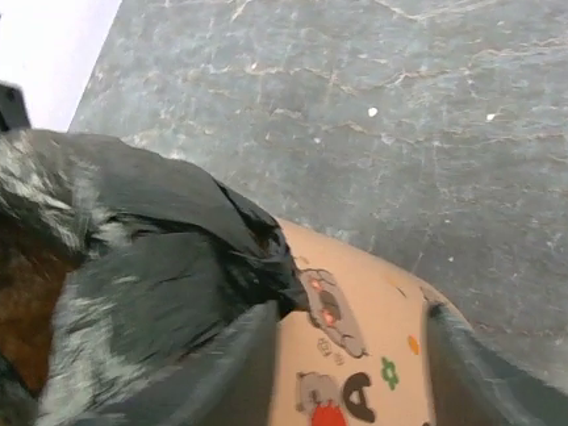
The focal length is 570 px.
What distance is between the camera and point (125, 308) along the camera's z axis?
14.3cm

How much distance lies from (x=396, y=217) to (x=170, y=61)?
0.363 meters

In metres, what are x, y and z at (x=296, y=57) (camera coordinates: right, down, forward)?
(0.013, -0.135, 0.507)

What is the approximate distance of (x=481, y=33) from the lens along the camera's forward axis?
382 mm

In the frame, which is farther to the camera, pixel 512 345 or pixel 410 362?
pixel 512 345

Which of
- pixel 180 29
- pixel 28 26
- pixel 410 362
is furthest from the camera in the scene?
pixel 28 26

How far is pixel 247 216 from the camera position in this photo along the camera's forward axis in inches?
7.13

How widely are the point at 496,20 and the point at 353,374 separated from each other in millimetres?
290

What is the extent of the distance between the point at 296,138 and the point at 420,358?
28.9cm

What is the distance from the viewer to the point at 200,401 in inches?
3.34

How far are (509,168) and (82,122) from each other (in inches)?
22.59

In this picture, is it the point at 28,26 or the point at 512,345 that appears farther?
the point at 28,26

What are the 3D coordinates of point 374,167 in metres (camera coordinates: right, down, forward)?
(0.068, -0.033, 0.420)

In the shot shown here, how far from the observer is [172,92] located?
24.83 inches

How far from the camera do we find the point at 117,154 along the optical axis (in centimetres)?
18.5

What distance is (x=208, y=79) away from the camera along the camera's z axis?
1.938 ft

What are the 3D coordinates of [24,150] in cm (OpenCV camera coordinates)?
(-8.1, -1.9, 19.2)

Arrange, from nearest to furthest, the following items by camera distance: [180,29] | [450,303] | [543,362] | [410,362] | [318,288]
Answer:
[318,288] < [410,362] < [543,362] < [450,303] < [180,29]

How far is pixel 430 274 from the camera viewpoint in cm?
36.6

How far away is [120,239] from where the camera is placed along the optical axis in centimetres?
15.5

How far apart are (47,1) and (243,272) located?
748 millimetres

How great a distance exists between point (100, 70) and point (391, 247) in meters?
0.512

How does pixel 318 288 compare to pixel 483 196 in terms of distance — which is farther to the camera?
pixel 483 196
